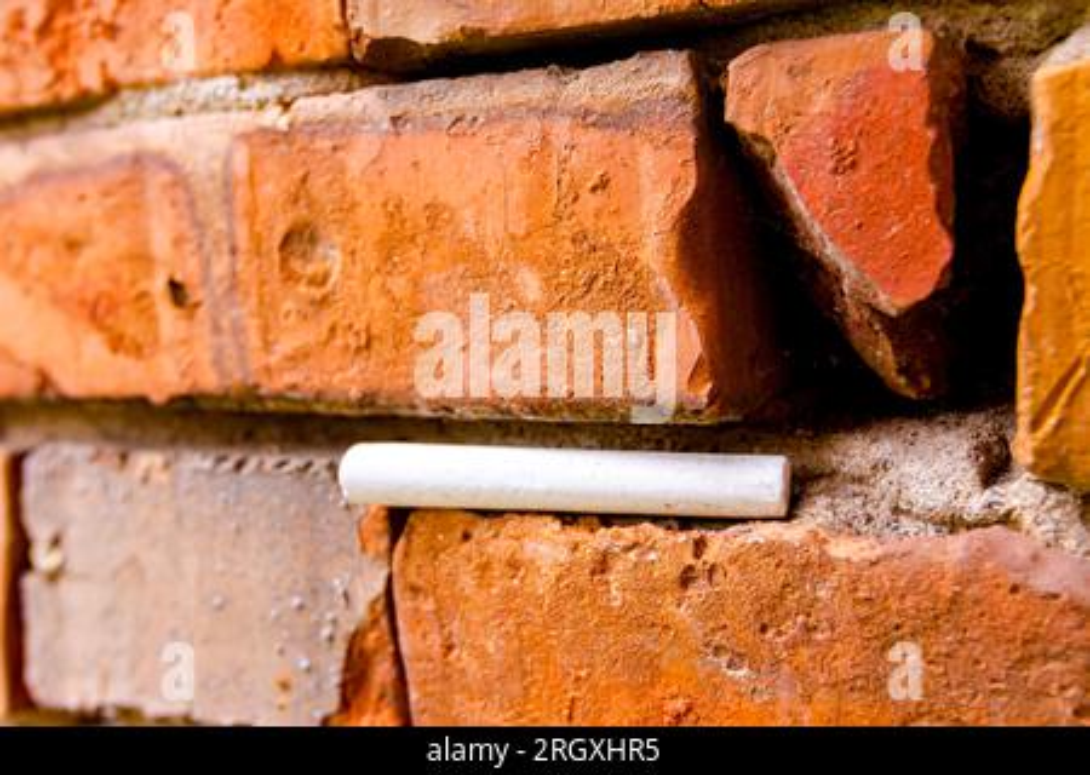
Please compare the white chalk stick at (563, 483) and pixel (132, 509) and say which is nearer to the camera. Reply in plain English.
In the depth comparison of the white chalk stick at (563, 483) and pixel (132, 509), the closer one is the white chalk stick at (563, 483).
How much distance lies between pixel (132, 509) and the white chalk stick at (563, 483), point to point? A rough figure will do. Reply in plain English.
Pixel (132, 509) and the white chalk stick at (563, 483) sit about 11 centimetres from each other.
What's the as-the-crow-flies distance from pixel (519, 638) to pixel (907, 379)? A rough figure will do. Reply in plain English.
Pixel (519, 638) and pixel (907, 379) are 9 centimetres apart.
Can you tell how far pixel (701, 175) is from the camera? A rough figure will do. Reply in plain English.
Looking through the camera, pixel (701, 175) is about 34 centimetres away.
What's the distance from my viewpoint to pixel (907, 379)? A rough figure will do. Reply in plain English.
The depth of pixel (907, 379) is 35 centimetres.
